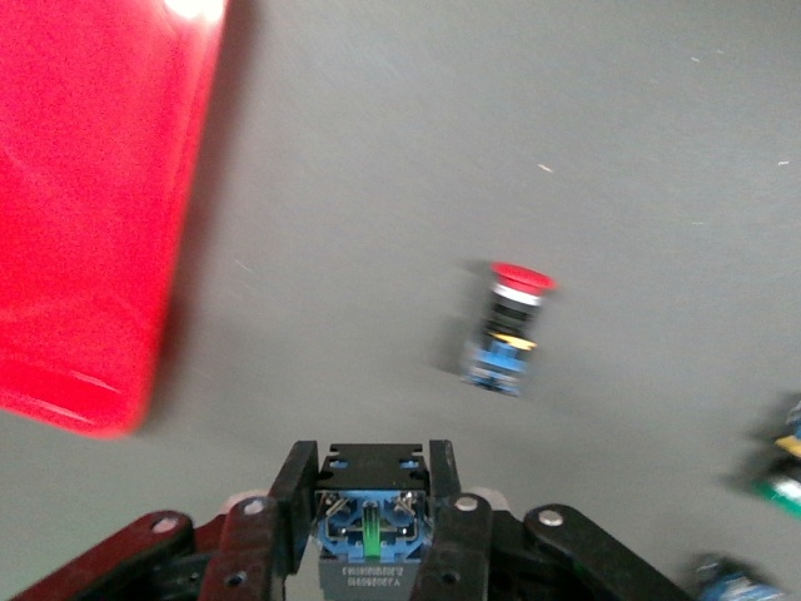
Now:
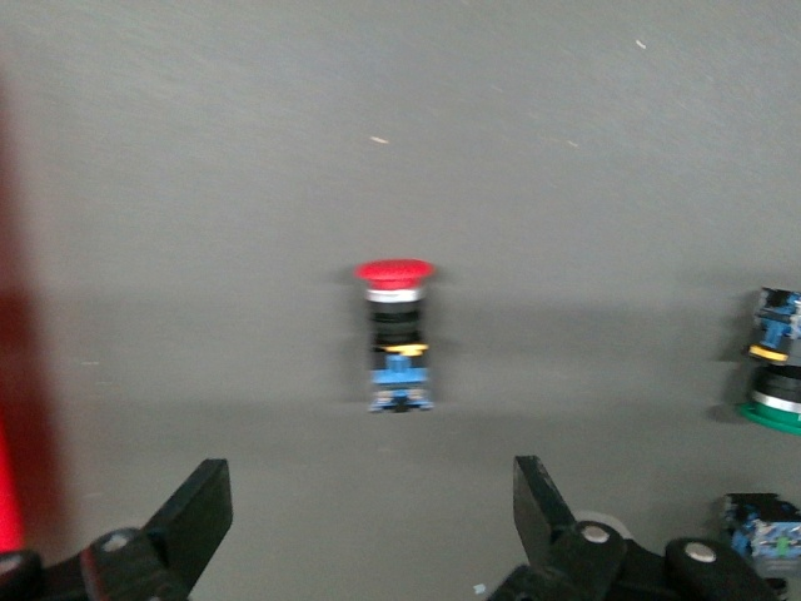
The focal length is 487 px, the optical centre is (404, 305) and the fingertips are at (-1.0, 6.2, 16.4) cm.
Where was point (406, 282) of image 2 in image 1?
[529, 287]
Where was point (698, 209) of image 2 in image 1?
[780, 310]
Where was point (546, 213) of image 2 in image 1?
[655, 271]
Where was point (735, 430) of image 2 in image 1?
[743, 501]
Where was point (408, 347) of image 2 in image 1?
[518, 340]
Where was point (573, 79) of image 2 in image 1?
[718, 172]
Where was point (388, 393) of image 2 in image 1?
[483, 371]
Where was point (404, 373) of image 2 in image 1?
[504, 359]
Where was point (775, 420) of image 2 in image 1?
[779, 504]
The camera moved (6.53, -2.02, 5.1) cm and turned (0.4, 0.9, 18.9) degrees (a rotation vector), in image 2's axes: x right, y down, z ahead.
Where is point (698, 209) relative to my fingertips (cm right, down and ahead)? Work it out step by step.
Same point in image 1: (780, 310)
Lens distortion: small
With the camera's turn undone = (780, 310) rotated by (-0.4, -0.9, -18.9) degrees = (750, 194)
Shift in x = 750 - 698 = 52 px
Pixels from centre = 750 - 404 = 346 px
Depth = (focal length * move right - pixels from centre * move ahead) / shift = (487 * 6.53 - 346 * 5.1) / 52 = (3180.11 - 1764.6) / 52 = 1415.51 / 52 = 27.2 cm
Right of the camera ~ 16.6 cm
Down from the camera ~ -5.5 cm
Offset = (right, down, depth) - fingertips = (16.6, -5.5, 27.2) - (-1.0, 6.2, 16.4) = (17.6, -11.7, 10.8) cm
If I closed now, would that point be between the fingertips? no
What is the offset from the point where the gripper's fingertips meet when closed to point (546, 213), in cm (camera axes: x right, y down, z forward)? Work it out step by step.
Same point in image 1: (655, 271)
Lens distortion: small
With the camera's turn undone = (655, 271) rotated by (-0.4, -0.9, -18.9) degrees = (622, 197)
Shift in x = 622 - 546 = 76 px
Pixels from centre = 622 - 404 = 218 px
Depth = (focal length * move right - pixels from centre * move ahead) / shift = (487 * 6.53 - 218 * 5.1) / 76 = (3180.11 - 1111.8) / 76 = 2068.31 / 76 = 27.2 cm
Right of the camera = (x - centre x) * depth / focal length = (546 - 404) * 27.2 / 487 = 7.9 cm
Down from the camera = (y - centre y) * depth / focal length = (213 - 305) * 27.2 / 487 = -5.1 cm
Offset = (right, down, depth) - fingertips = (7.9, -5.1, 27.2) - (-1.0, 6.2, 16.4) = (8.9, -11.3, 10.8) cm
If I closed now, would that point be between the fingertips? no
